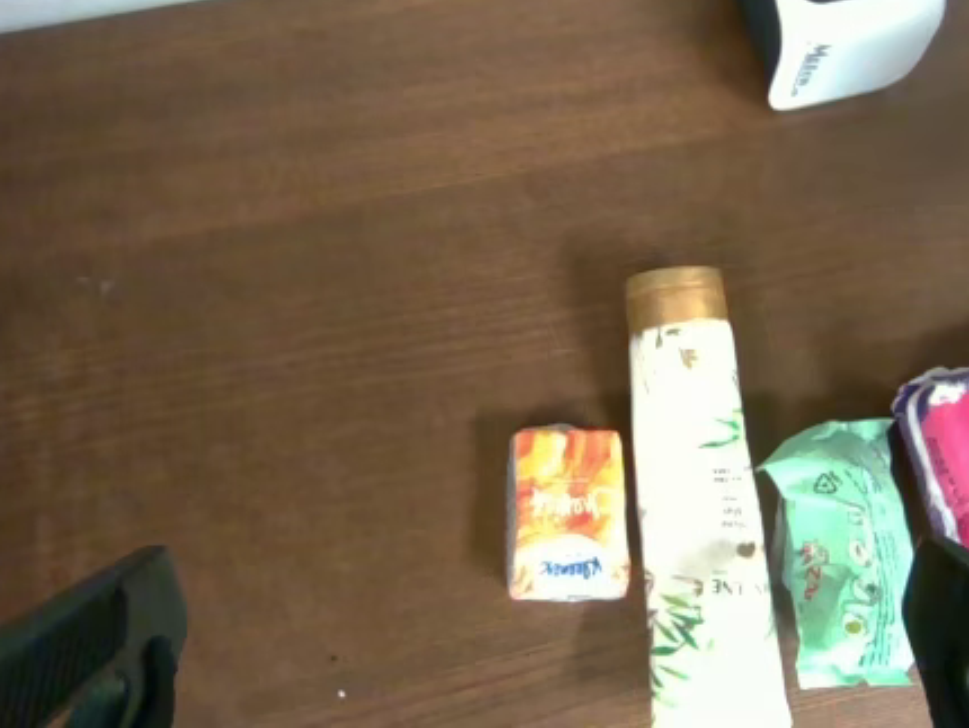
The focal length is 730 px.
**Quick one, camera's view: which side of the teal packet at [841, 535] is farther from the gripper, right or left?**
Right.

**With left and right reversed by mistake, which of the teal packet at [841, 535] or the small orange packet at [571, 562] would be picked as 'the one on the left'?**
The teal packet.

